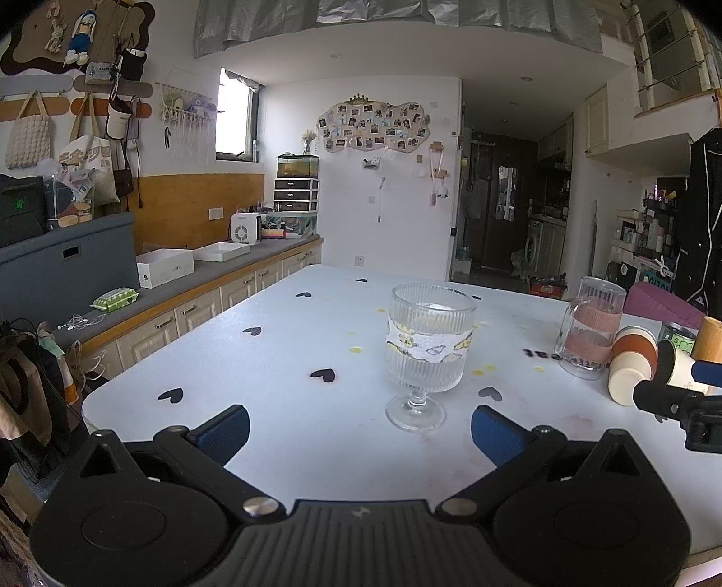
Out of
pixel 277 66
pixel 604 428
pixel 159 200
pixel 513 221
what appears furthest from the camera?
pixel 513 221

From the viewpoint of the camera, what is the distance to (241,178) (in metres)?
2.44

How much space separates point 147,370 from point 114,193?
1.49 metres

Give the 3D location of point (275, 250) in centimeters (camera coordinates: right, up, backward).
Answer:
(-55.7, 51.4, -211.9)

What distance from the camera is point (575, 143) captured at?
2.09 m

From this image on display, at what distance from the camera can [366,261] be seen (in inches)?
110.19

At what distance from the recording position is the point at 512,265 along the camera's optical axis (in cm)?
419.4

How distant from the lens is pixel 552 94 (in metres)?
1.84

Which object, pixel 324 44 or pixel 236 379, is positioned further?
pixel 324 44

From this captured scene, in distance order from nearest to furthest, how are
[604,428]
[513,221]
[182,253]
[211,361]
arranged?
[604,428]
[211,361]
[182,253]
[513,221]

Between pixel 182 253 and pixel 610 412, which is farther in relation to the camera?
pixel 182 253

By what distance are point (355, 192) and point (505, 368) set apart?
2489 mm

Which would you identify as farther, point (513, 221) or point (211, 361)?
point (513, 221)

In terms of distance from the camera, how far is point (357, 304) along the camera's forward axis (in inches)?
24.04

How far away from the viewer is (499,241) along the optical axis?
13.825 feet

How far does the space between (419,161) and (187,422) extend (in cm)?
258.9

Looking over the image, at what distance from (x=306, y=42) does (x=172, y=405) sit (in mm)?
2306

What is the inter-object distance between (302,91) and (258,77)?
1.358 feet

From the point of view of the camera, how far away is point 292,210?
8.578 ft

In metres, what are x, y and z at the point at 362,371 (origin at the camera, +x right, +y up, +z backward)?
(0.002, -0.049, -0.396)

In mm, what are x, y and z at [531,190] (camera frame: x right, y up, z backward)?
(2300, 1875, -3847)

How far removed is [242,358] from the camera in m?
0.41

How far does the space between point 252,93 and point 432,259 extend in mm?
2193
